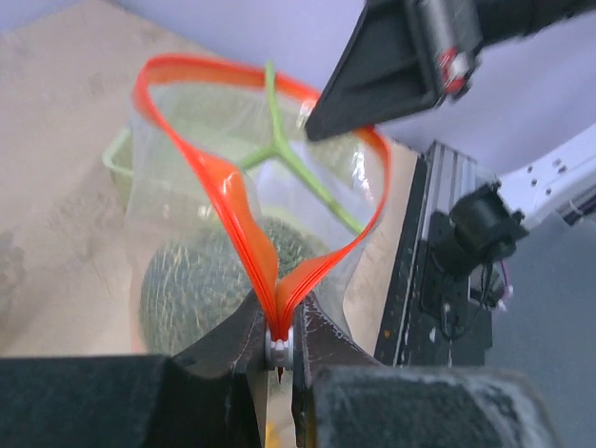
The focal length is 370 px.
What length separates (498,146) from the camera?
2.335 ft

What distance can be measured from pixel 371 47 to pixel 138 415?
8.79 inches

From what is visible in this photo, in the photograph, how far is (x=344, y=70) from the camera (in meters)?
0.222

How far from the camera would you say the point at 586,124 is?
632mm

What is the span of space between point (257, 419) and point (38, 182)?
0.481 m

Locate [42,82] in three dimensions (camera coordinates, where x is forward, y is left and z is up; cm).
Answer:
(55.2, 38.0, 21.0)

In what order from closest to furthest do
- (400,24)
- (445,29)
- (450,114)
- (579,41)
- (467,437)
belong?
(467,437)
(445,29)
(400,24)
(579,41)
(450,114)

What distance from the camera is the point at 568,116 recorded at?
633mm

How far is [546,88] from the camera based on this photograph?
61.5 cm

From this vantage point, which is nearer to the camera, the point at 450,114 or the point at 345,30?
the point at 345,30

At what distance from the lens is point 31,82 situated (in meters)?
0.545

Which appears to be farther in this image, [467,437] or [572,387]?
[572,387]

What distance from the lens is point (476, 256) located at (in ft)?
1.592

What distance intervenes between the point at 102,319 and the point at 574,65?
0.761m

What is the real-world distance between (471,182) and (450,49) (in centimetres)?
58.7

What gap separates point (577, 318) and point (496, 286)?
153 millimetres

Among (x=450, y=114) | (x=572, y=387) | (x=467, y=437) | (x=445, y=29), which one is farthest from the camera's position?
(x=450, y=114)

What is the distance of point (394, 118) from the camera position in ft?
0.712

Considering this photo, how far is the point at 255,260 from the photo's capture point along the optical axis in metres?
0.115

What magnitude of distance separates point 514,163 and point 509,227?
0.367 metres

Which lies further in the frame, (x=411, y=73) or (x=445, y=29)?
(x=411, y=73)

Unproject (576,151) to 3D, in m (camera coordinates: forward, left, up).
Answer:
(0.394, -0.304, 0.079)

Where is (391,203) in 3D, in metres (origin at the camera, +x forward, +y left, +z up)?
(0.617, -0.157, 0.034)
